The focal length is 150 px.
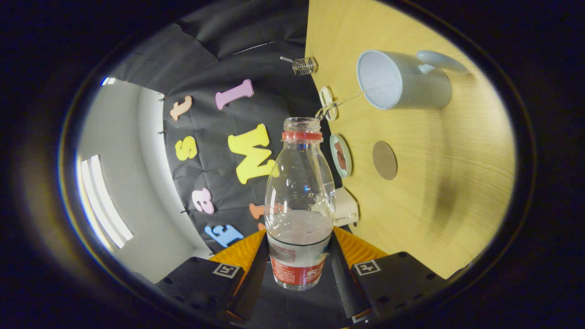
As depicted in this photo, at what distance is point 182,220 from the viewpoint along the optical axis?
1377 mm

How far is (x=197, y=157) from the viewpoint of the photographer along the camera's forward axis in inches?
38.50

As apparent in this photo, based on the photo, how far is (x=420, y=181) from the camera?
7.63 inches

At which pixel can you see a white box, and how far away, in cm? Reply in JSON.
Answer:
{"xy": [345, 208], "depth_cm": 56.1}

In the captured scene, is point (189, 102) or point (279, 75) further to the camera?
point (189, 102)

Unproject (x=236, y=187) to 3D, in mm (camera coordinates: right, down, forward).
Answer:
(-409, 135, 964)

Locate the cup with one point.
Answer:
(402, 82)

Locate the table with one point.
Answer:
[438,192]

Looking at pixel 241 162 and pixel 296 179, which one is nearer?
pixel 296 179

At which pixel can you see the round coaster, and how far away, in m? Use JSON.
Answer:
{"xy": [384, 160], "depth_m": 0.322}

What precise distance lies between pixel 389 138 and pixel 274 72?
0.860 m

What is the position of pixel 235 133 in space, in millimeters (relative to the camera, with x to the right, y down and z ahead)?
(-392, -271, 881)

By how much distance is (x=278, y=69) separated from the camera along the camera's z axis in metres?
0.739

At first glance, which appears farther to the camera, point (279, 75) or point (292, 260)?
point (279, 75)

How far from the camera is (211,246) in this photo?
1163 mm

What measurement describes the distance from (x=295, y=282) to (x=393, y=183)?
310mm

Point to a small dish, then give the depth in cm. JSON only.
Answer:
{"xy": [341, 155], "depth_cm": 58.0}

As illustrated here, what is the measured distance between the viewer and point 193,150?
0.970 meters

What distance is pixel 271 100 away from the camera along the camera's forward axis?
31.33 inches

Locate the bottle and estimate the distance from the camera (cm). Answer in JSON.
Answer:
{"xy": [299, 205], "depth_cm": 9.6}

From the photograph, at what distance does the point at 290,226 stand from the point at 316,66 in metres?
0.708

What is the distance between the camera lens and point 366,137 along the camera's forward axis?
1.302 feet

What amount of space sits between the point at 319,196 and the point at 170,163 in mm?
1539
